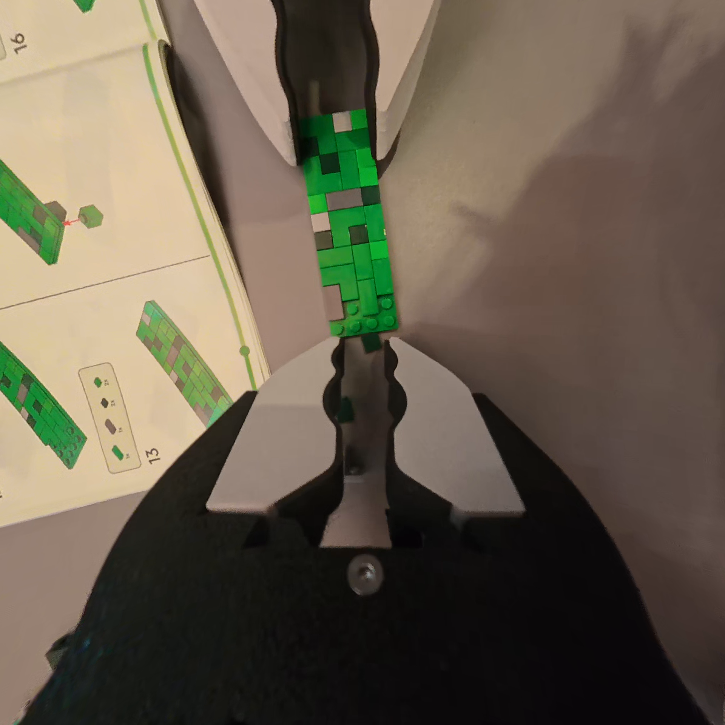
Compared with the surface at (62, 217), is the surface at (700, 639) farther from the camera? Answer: yes
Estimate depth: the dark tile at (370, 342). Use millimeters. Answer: about 147mm
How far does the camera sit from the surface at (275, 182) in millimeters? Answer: about 141mm
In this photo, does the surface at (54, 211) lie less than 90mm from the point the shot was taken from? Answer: no
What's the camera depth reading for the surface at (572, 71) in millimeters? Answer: about 136mm
